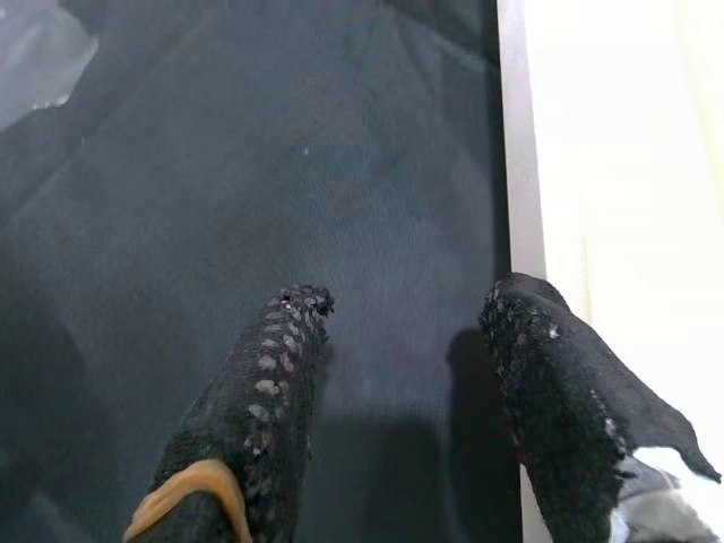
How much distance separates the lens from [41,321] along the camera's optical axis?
149 millimetres

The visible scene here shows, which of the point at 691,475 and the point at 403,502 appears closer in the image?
the point at 691,475

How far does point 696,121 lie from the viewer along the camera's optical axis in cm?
12.7

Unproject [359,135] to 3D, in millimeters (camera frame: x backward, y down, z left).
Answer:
(-155, -45, 0)

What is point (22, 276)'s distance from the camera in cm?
15.5

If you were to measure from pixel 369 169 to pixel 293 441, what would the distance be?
0.331 feet

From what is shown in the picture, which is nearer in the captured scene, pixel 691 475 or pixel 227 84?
pixel 691 475

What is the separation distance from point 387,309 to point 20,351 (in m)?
0.118

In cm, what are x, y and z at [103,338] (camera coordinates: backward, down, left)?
(-14.4, 2.3, 8.1)

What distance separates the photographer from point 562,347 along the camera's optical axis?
6.7 cm

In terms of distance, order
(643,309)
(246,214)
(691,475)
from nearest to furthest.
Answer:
1. (691,475)
2. (643,309)
3. (246,214)

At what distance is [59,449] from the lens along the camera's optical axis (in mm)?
135

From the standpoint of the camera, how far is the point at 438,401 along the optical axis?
0.125 m

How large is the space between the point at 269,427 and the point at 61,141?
16.2cm

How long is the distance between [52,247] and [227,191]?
64 millimetres

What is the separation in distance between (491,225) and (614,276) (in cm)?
3.9

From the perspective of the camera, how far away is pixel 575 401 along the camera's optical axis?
6.1 cm

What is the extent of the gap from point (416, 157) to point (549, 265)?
0.061 meters

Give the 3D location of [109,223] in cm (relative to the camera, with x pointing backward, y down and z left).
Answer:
(-15.7, -1.5, 8.6)

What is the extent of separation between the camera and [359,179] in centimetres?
15.0

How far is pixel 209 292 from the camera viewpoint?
0.144 m

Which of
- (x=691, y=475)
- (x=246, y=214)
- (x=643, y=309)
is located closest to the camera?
(x=691, y=475)
